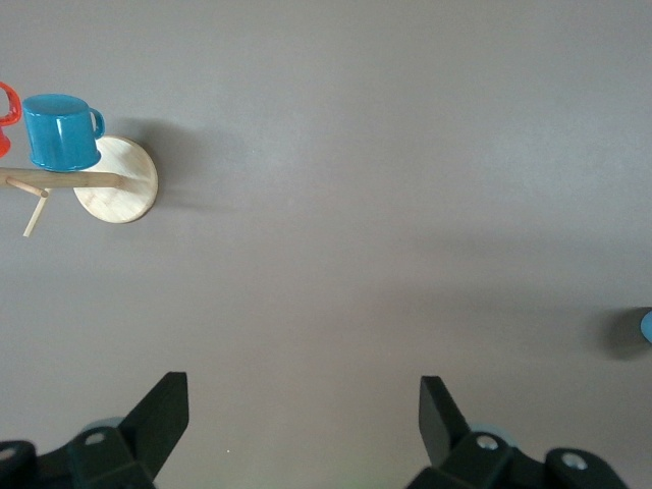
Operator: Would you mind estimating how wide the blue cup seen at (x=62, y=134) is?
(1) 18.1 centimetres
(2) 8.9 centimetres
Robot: (2) 8.9 centimetres
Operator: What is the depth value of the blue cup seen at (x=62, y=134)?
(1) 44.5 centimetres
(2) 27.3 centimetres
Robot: (1) 44.5 centimetres
